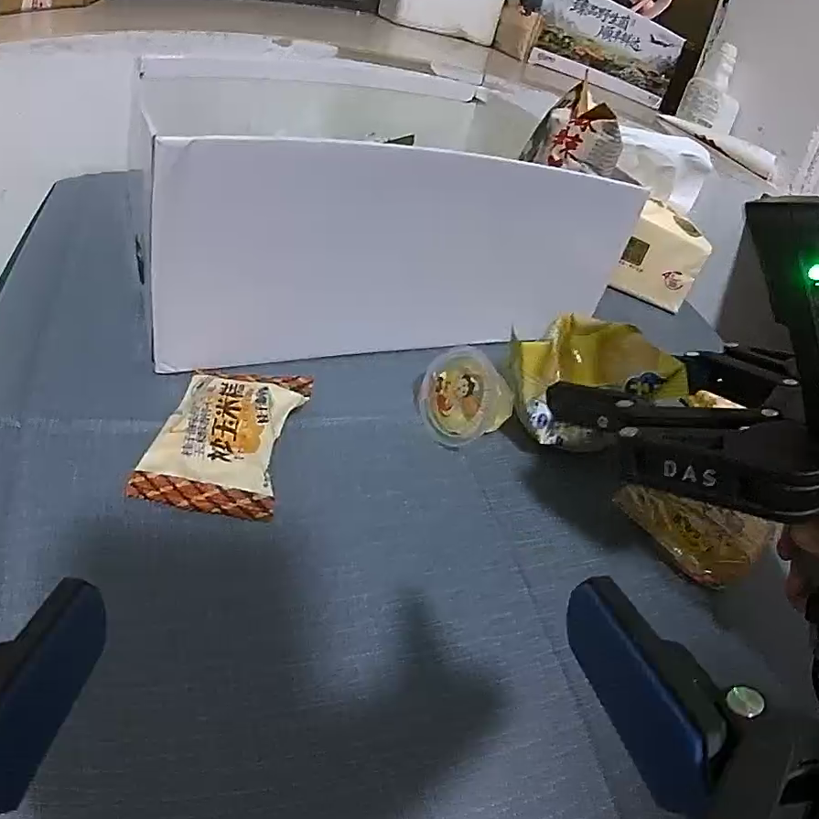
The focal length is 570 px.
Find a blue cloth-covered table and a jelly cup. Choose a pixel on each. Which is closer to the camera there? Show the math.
Blue cloth-covered table: pixel (260, 655), depth ~ 18.0 cm
Jelly cup: pixel (466, 399), depth ~ 25.9 cm
Depths: 18.0 < 25.9
Closer: blue cloth-covered table
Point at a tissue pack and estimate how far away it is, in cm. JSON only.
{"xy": [662, 257], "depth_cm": 40.3}
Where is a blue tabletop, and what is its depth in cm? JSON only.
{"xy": [260, 701], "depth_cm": 16.8}
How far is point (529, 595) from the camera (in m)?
0.216
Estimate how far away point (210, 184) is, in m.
0.203
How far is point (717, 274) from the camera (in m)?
0.665
